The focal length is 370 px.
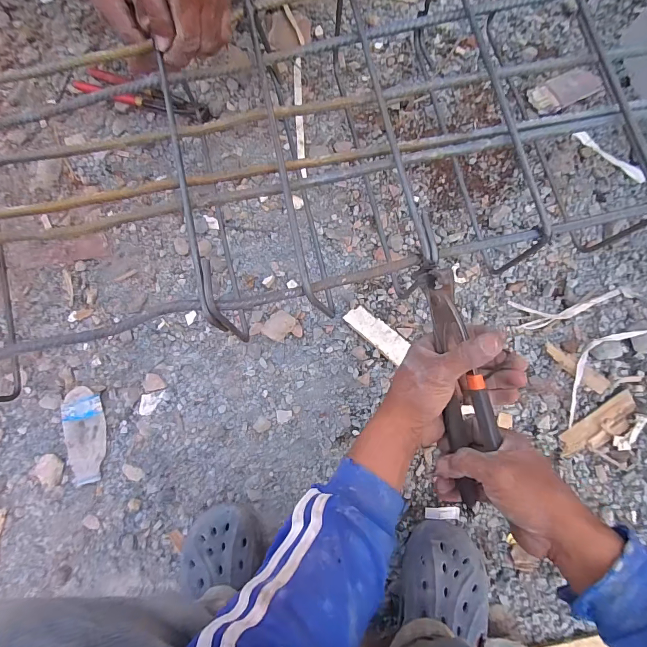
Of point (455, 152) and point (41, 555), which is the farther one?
point (41, 555)

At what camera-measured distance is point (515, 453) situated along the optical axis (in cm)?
30.2

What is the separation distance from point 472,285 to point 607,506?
1.192ft

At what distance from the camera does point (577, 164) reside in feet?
1.94

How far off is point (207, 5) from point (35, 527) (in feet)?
2.28

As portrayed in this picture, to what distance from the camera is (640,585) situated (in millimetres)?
242

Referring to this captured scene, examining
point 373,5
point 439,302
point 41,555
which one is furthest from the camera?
point 373,5

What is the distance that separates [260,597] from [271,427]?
11.29 inches

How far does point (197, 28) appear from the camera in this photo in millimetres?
362

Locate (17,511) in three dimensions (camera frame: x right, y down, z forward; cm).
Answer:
(-44.3, 27.3, 53.4)

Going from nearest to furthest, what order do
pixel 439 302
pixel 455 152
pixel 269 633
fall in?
pixel 269 633 < pixel 439 302 < pixel 455 152

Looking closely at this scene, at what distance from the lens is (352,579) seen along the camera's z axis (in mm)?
277

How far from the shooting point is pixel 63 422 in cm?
55.7

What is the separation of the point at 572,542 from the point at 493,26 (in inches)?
30.00

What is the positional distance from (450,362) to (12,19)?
0.96 m

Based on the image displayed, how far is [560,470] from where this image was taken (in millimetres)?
534

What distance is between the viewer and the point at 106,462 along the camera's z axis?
0.54m

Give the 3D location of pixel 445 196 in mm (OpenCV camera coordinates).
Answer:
(197, -204, 593)

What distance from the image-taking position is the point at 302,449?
21.43 inches

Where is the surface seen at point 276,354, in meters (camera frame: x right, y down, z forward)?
(-0.072, 0.048, 0.563)

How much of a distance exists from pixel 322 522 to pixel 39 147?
2.449 feet

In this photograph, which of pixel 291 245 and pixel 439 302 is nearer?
pixel 439 302

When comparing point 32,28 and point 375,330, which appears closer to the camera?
point 375,330
